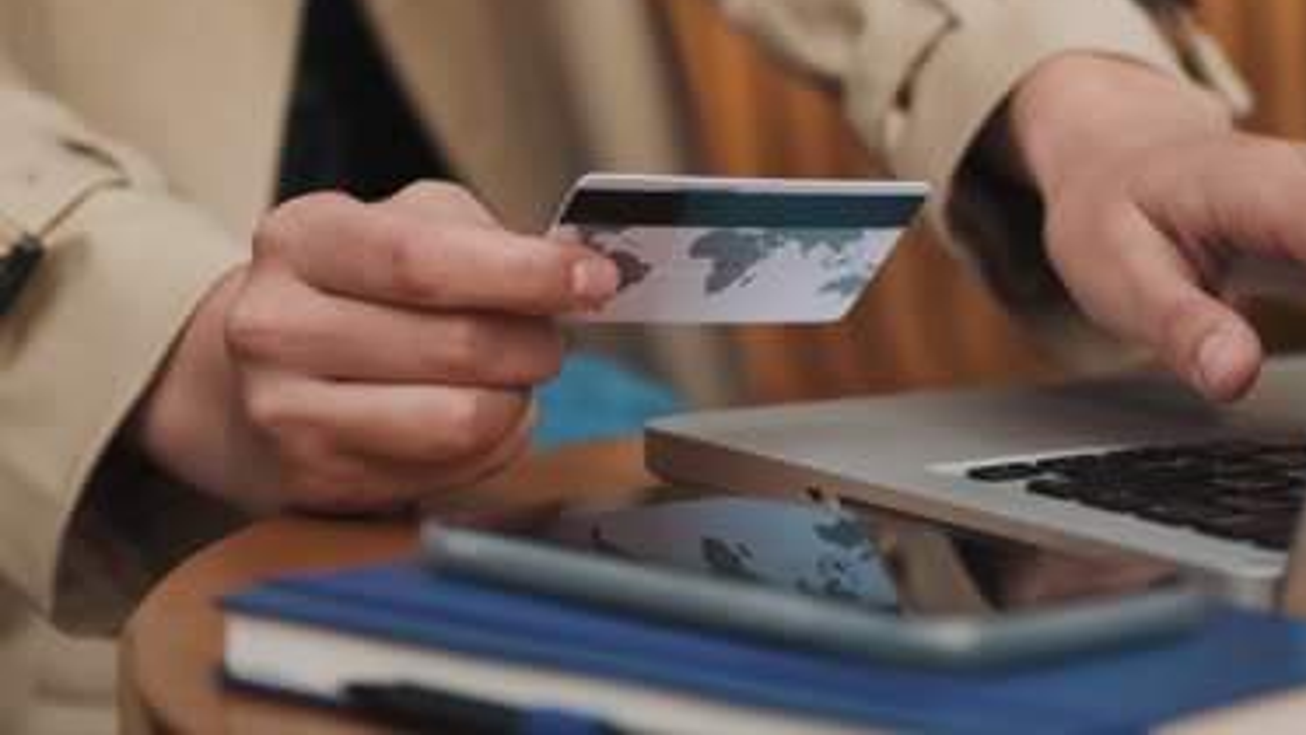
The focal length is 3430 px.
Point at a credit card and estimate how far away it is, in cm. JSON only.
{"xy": [737, 243], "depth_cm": 77.5}
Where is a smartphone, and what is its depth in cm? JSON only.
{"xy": [821, 575], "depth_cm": 64.3}
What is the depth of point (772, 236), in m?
0.774
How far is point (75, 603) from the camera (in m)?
0.955
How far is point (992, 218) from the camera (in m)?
1.110
